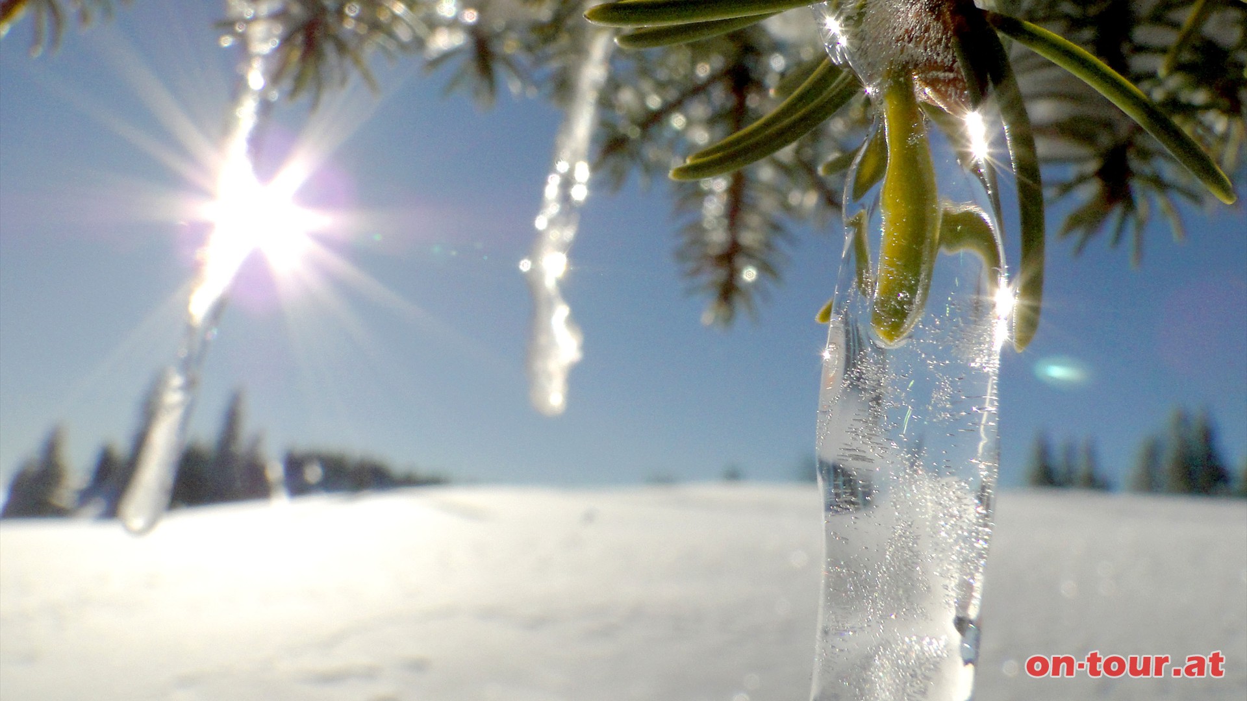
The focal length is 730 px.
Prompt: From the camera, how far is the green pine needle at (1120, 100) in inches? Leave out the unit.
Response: 2.0

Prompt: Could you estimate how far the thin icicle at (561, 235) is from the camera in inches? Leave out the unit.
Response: 4.7

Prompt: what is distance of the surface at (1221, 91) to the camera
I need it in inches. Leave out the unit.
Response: 3.2

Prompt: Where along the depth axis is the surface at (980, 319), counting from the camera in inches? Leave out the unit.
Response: 2.0

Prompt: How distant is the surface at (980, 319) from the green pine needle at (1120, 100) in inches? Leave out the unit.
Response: 0.7

